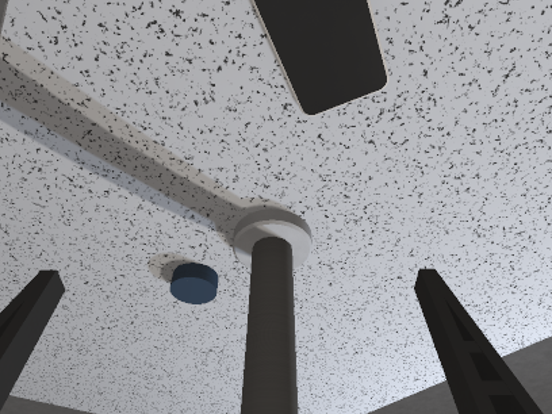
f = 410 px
Projected onto the approach axis, the distance from the fingertips to the cylinder at (194, 283) comes to 279mm.
In the left-right direction, the cylinder at (194, 283) is displaced from the claw by 90mm left.
In this image, the surface at (403, 252) sits on the gripper's right.
The surface at (298, 41) lies roughly 249mm from the fingertips.
The surface at (345, 269) sits 522mm from the camera.
Horizontally, the surface at (345, 269) is offset from the gripper to the right.
